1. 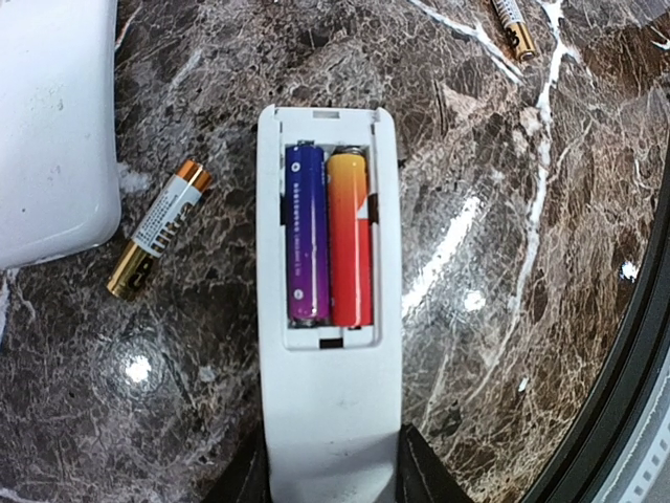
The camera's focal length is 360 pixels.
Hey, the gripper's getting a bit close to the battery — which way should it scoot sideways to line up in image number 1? Left
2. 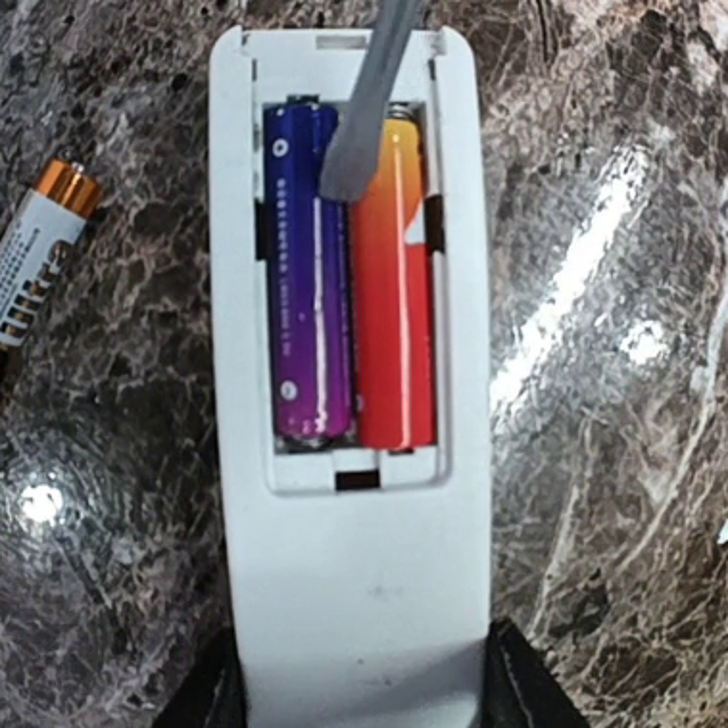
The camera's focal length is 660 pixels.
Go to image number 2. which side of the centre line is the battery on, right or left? Left
